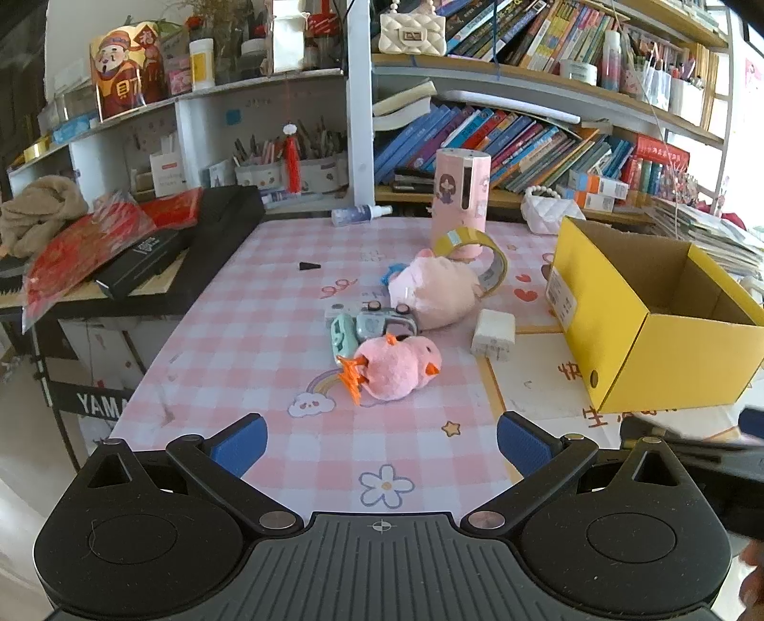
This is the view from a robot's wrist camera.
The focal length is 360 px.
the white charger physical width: 4 cm.
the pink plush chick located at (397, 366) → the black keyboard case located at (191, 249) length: 44 cm.
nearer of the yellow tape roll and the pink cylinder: The pink cylinder.
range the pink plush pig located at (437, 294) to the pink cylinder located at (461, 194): 20 cm.
